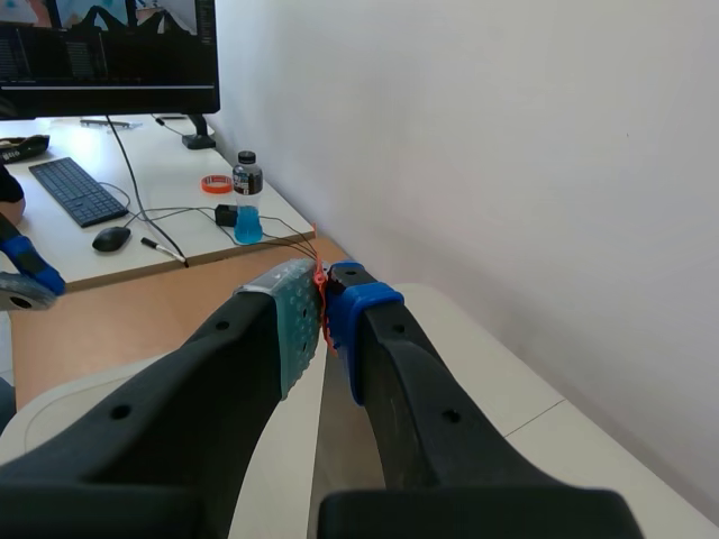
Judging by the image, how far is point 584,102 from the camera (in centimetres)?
55.4

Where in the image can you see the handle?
(319, 275)

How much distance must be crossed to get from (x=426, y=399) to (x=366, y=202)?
950mm

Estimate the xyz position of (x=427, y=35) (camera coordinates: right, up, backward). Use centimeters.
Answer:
(10.3, 39.0, -73.4)

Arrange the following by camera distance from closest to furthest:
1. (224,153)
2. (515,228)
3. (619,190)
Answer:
(619,190) → (515,228) → (224,153)

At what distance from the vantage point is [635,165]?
0.52 metres

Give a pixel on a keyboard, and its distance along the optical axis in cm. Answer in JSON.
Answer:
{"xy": [73, 189], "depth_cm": 117.1}

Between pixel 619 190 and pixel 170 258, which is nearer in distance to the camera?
pixel 619 190

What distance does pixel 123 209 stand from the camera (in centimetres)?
111.9

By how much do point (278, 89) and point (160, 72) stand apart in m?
0.34

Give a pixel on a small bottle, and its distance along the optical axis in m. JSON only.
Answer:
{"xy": [248, 212], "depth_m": 1.075}

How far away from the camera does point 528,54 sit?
599 millimetres

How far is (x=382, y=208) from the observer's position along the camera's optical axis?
959mm

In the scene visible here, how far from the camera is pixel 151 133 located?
1.60 meters

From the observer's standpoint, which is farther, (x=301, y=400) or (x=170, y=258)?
(x=170, y=258)

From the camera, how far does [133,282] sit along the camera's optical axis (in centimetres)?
93.3

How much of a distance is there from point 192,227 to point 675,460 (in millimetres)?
1074

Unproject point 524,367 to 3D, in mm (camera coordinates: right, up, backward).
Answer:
(199, -127, -554)

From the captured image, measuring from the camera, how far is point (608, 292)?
591 millimetres

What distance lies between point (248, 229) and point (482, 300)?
0.60 m
